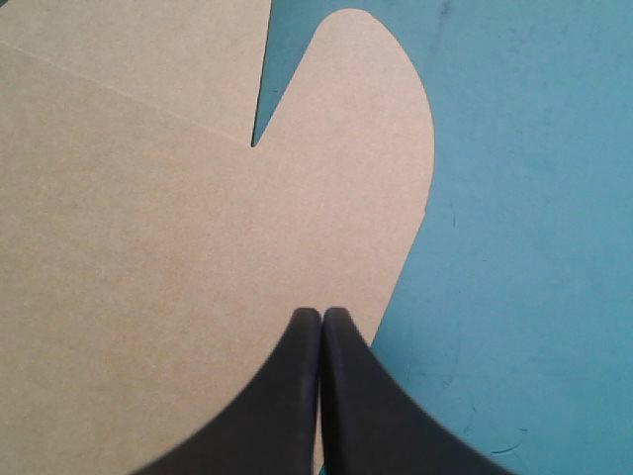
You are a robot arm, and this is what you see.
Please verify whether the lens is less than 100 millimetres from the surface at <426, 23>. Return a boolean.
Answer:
False
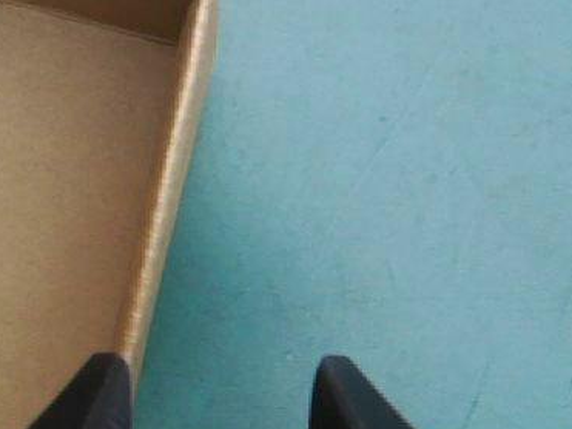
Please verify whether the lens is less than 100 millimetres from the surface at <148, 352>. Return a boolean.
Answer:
False
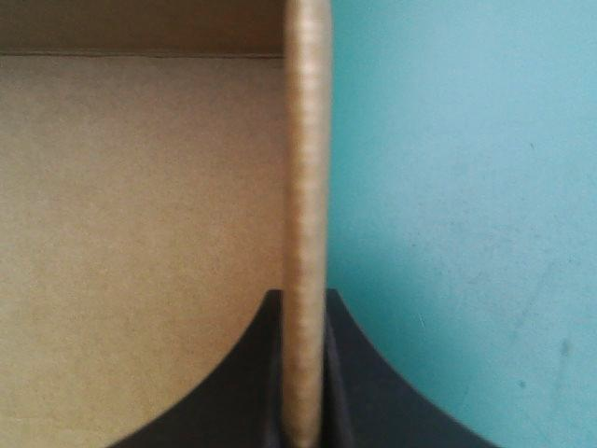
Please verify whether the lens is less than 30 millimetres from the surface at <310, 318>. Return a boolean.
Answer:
False
